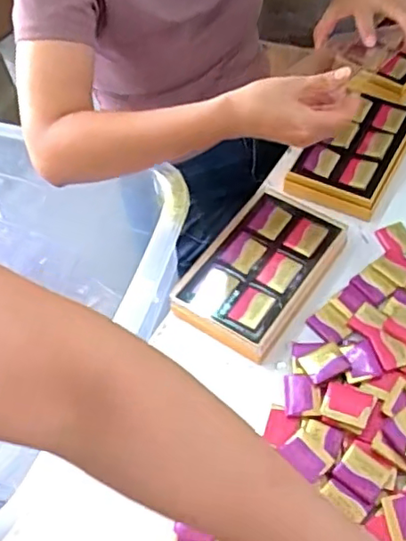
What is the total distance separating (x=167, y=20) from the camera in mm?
703

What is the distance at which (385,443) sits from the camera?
47.1 cm

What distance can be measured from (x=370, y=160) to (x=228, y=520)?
0.459 m

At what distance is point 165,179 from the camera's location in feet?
2.379

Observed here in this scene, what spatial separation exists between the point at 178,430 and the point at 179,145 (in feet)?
1.185

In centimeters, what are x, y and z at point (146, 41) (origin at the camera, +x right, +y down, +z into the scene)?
(-6.7, -27.7, 71.6)

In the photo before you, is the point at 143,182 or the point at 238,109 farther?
the point at 143,182

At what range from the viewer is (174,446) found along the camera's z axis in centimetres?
28.2

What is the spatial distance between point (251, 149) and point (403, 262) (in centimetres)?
38.2

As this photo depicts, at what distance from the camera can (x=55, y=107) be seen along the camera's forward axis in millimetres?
647

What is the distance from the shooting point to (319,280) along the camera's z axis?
0.578 metres

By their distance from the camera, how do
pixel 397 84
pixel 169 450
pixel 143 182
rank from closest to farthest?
pixel 169 450 < pixel 397 84 < pixel 143 182

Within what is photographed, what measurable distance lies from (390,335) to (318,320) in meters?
0.072

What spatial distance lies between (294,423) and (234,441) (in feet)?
0.707

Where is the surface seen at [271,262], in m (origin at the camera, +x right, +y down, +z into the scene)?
(0.068, -0.007, 0.570)

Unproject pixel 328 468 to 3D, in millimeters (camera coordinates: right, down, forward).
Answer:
(104, 164, 467)

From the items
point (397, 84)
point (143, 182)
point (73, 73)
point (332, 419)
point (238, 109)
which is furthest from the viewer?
point (143, 182)

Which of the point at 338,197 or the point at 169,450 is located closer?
the point at 169,450

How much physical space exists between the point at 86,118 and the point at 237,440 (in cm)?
39.9

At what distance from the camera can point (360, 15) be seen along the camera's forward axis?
0.648 metres

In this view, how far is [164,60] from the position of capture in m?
0.752

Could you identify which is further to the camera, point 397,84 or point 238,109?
point 397,84

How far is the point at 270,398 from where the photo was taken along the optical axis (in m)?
0.522
